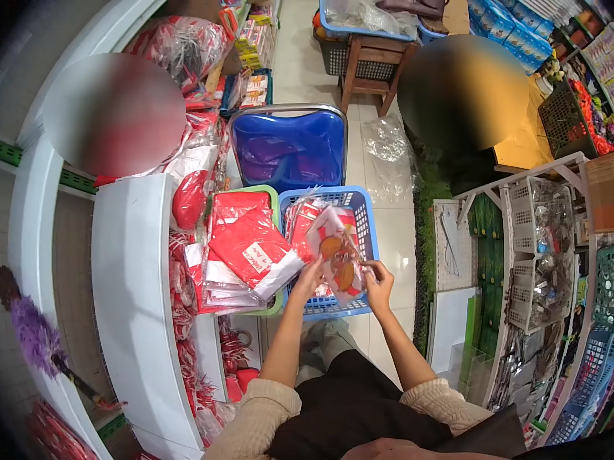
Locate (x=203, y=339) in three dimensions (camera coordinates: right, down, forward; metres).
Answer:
(-0.427, 0.443, 0.818)

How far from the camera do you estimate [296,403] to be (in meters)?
0.35

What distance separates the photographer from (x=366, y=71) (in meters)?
1.00

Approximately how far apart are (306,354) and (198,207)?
0.98 meters

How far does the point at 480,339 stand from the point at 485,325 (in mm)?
91

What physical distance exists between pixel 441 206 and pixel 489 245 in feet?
1.27

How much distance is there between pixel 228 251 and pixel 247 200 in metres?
0.18

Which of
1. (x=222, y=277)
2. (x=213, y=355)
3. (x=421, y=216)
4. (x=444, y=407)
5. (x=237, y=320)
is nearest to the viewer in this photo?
(x=444, y=407)

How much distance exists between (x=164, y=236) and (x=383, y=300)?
54.6cm

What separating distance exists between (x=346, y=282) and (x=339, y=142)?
0.38m

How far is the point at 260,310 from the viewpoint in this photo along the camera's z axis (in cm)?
69.0

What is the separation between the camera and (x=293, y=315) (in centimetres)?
50.2

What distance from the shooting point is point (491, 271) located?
1.04 meters

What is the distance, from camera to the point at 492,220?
98.7 cm

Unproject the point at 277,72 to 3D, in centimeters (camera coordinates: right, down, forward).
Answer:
(-23.7, -117.5, 146.5)

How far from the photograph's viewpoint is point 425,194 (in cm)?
126.9

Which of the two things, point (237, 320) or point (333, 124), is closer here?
point (333, 124)

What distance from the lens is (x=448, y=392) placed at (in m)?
0.29

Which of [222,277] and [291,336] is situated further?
[222,277]

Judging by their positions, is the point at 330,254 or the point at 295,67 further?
the point at 295,67

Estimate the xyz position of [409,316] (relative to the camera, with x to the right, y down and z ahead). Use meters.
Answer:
(0.610, 0.521, 1.262)

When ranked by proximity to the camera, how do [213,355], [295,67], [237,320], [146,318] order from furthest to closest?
[295,67] → [237,320] → [213,355] → [146,318]

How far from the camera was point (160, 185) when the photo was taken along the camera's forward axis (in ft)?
1.72
